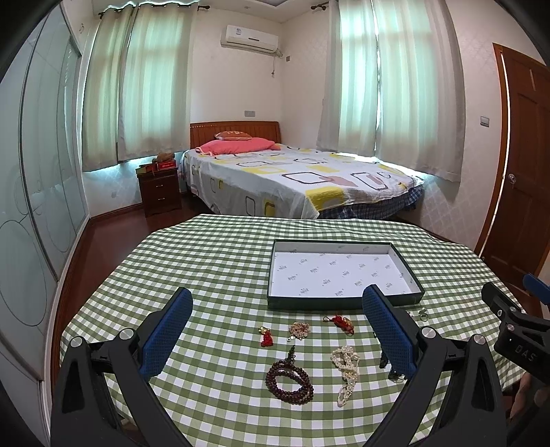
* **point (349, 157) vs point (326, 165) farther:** point (349, 157)
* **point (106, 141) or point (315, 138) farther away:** point (315, 138)
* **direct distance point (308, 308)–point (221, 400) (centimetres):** 23
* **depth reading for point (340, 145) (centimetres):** 211
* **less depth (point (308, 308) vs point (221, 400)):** point (221, 400)
